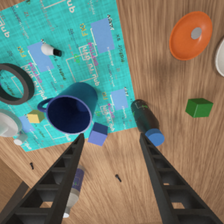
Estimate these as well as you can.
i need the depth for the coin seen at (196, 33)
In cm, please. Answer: 23.1
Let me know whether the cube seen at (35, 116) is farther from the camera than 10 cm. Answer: Yep.
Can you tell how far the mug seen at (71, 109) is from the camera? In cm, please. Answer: 30.1
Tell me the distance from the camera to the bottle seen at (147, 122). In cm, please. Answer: 21.1
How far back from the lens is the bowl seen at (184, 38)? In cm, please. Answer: 23.8
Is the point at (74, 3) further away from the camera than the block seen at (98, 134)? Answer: Nope.
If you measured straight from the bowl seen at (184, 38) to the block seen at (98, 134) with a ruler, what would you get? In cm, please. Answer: 29.9
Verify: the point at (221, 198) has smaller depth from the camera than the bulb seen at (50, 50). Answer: Nope.
